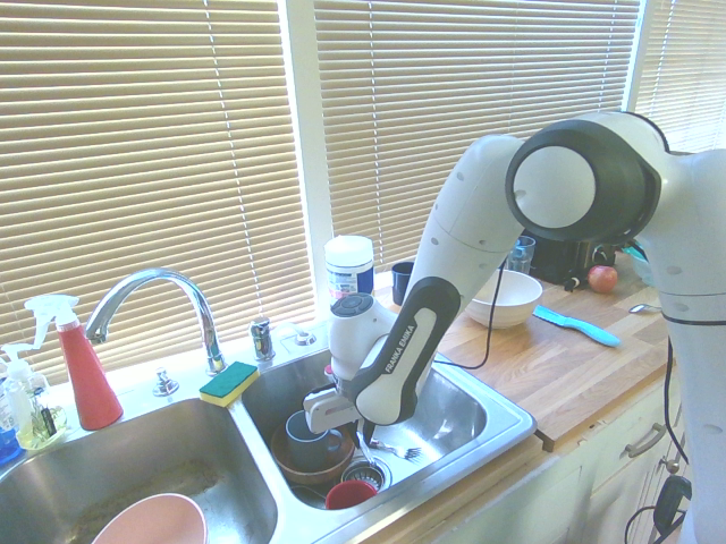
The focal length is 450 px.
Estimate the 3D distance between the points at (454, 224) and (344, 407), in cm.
42.7
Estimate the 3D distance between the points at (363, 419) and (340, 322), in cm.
25.4
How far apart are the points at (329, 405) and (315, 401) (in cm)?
2.4
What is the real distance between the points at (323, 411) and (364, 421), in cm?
10.3
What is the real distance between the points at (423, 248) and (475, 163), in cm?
12.1
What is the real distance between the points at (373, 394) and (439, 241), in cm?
22.8
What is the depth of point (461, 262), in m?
0.52
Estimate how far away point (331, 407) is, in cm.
77.4
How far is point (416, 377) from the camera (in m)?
0.58
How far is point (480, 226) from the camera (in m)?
0.50
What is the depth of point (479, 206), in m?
0.49
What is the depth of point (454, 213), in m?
0.51
